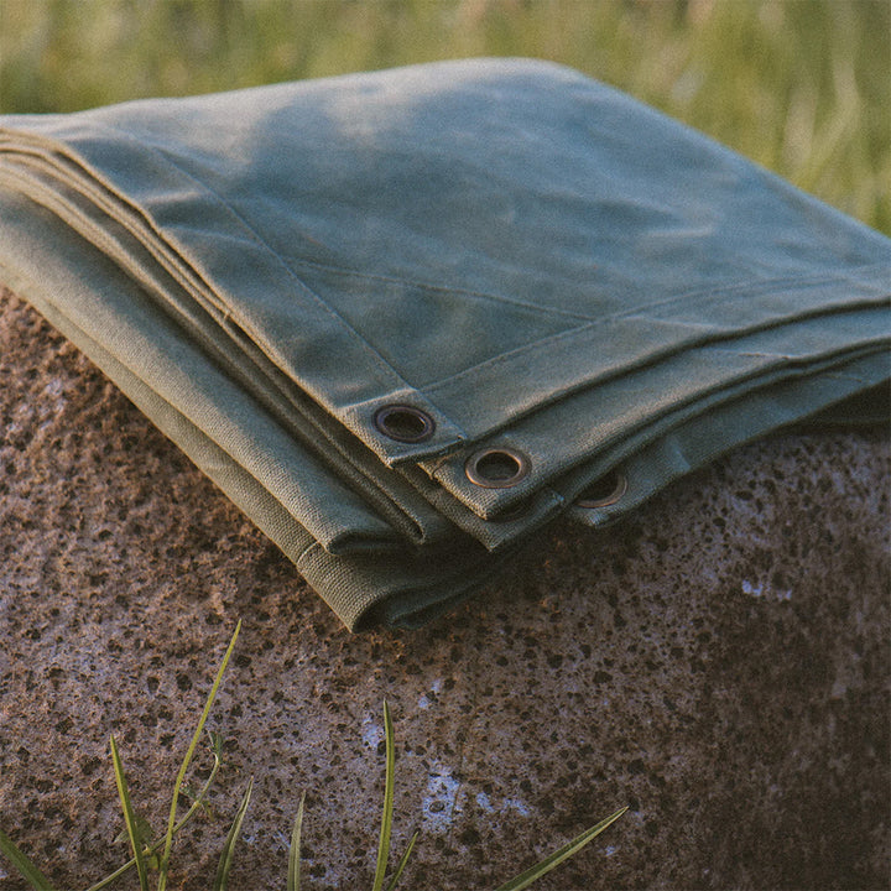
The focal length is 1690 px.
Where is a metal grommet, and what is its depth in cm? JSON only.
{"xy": [405, 423], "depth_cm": 59.6}
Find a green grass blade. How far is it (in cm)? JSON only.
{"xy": [232, 842], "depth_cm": 54.9}
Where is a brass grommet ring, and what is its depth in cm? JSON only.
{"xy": [496, 468], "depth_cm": 58.6}
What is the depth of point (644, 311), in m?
0.674
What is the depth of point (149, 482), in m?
0.642
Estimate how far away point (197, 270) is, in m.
0.626
